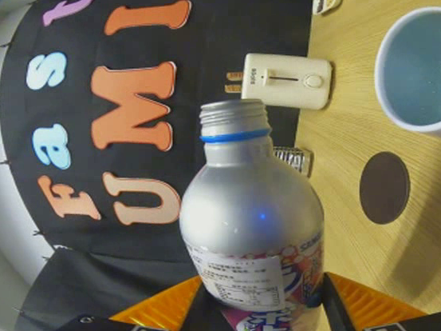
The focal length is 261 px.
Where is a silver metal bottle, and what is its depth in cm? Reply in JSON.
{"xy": [250, 208], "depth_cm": 9.6}
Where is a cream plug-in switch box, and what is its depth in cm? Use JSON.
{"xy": [290, 81], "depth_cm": 41.0}
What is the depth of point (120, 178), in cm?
93.0
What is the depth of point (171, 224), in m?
1.090
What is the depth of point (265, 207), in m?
0.097
